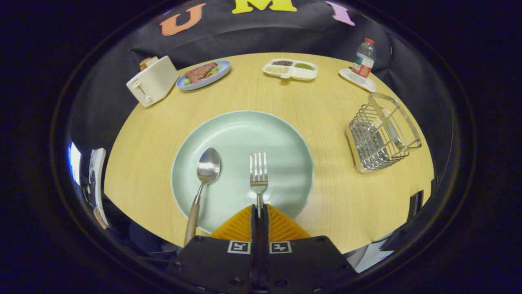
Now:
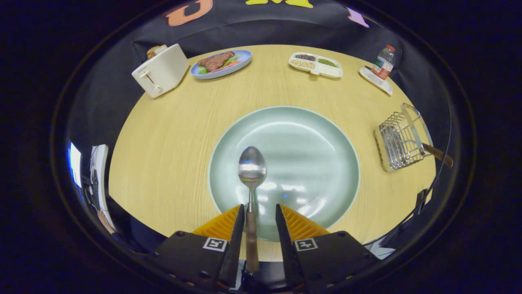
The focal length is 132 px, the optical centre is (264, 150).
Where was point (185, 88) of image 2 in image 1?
[172, 99]
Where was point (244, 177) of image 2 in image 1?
[200, 175]
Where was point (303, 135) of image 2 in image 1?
[259, 137]
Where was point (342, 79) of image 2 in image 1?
[316, 81]
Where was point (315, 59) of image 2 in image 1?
[292, 64]
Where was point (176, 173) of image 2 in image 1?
[156, 171]
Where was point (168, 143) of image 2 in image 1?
[153, 146]
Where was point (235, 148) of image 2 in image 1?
[197, 149]
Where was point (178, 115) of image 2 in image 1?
[163, 123]
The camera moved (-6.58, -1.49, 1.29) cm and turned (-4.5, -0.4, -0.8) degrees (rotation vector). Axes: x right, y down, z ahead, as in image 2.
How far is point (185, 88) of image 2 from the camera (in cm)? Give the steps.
Same point in image 1: (172, 99)
Lens distortion: too large to triangulate
Depth by eye: about 29.3 cm
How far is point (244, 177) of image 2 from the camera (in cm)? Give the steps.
Same point in image 1: (200, 175)
Lens distortion: too large to triangulate
Depth by eye: about 16.6 cm
